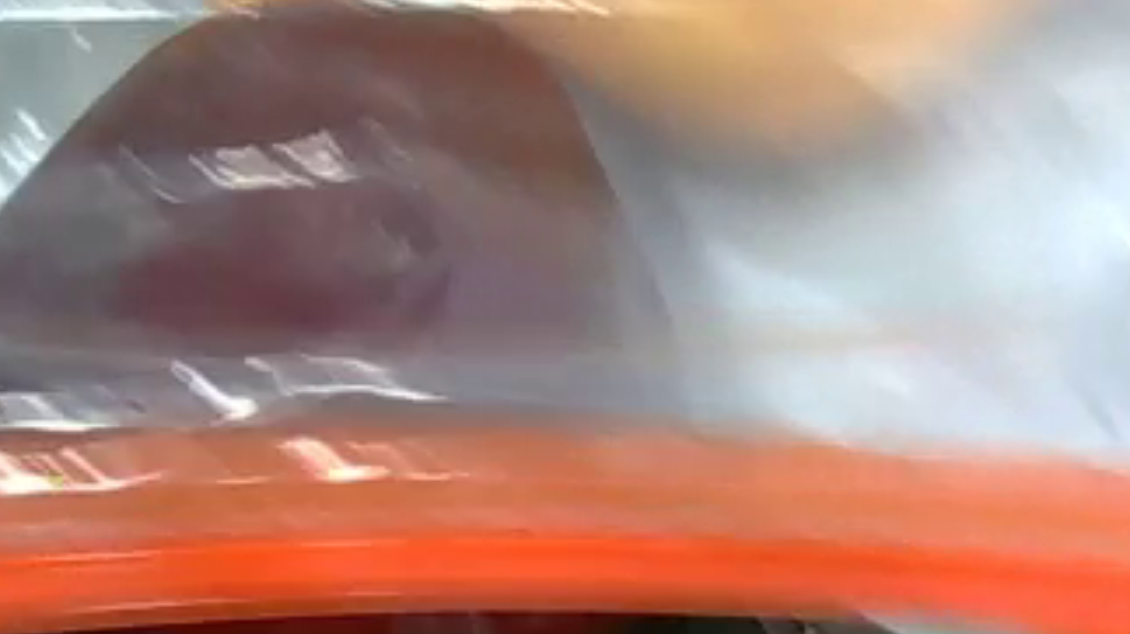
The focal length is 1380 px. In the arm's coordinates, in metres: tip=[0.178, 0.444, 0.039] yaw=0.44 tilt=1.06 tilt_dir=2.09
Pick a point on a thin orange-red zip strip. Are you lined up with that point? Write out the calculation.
Thin orange-red zip strip: at (274, 530)
Going straight down, the gripper lands at: (320, 534)
Offset right in the image ≈ 0.004 m
Offset up in the image ≈ -0.002 m
Image right, in the arm's axes = (cos(yaw), sin(yaw)) = (cos(0.44), sin(0.44)) = (0.905, 0.426)
Image up, in the arm's axes = (-sin(yaw), cos(yaw)) = (-0.426, 0.905)
Move = offset right × image right + offset up × image up = 0.004 × (0.905, 0.426) + (-0.002) × (-0.426, 0.905) = (0.004, 0.000) m
Target = tip + move = (0.178, 0.444) + (0.004, 0.000) = (0.182, 0.444) m
Distance to move = √(0.004² + 0.000²) = 0.004 m
Lined up (within 0.02 m)? 0.004 < 0.02, so yes
